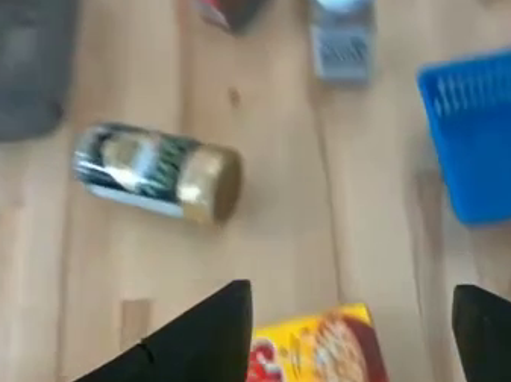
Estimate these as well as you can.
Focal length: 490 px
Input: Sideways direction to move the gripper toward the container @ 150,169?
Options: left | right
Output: left
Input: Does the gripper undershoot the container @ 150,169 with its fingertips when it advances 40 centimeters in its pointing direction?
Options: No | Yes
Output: No
